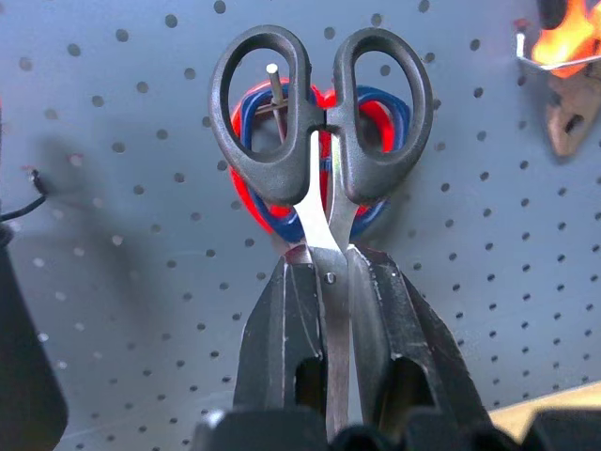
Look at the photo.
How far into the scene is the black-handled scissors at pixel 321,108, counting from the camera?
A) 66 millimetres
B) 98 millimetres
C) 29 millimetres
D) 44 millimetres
B

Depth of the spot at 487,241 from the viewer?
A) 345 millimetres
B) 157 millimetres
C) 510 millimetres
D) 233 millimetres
D

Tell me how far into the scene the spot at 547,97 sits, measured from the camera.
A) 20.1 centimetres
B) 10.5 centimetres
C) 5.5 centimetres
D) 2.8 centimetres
A

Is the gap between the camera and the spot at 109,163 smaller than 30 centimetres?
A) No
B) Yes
B

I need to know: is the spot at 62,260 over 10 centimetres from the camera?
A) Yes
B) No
A

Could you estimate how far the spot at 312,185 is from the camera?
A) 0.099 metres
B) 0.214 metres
A

